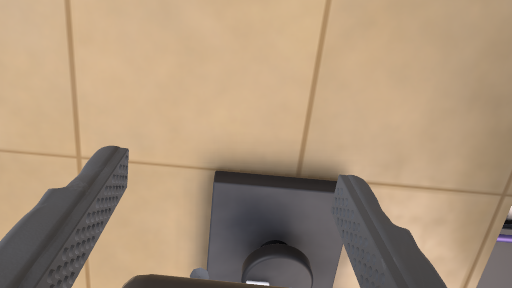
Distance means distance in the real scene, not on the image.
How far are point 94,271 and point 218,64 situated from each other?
282mm

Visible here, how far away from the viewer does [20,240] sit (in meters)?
0.100

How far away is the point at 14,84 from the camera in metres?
0.392

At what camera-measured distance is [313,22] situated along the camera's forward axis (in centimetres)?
37.3

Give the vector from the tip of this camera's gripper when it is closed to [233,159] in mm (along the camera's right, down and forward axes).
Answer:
(-14, 1, 261)

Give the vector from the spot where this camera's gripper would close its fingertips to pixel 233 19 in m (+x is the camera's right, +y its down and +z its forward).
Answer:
(-0.011, -0.122, 0.203)

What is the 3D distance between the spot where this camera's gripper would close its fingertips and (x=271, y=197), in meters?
0.255

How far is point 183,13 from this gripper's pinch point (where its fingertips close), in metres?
0.243

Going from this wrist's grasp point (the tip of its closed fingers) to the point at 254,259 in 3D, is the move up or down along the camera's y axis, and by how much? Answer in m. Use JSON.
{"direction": "down", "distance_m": 0.094}

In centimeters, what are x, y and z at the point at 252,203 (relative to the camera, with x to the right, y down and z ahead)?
(-0.3, 5.9, 42.2)

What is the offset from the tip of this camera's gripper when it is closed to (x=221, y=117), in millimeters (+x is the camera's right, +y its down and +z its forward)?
(-24, -40, 241)

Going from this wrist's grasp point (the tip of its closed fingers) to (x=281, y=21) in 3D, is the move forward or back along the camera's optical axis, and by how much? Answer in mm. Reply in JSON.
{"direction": "forward", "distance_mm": 204}

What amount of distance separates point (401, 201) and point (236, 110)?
0.663 feet

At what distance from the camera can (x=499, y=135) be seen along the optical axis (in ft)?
1.385

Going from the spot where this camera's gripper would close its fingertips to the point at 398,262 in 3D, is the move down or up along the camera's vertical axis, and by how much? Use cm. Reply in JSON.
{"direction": "down", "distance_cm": 1.7}

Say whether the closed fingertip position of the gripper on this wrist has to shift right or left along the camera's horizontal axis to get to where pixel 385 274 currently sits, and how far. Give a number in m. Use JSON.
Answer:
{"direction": "right", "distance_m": 0.043}

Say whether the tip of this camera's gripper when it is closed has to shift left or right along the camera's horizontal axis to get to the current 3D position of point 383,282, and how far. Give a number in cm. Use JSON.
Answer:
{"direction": "right", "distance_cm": 4.3}

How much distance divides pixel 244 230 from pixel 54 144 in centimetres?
20.6

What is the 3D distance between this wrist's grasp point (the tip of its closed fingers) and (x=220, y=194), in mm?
253

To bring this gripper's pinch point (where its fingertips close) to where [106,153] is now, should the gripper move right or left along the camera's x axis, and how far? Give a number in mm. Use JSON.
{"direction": "left", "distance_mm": 44}
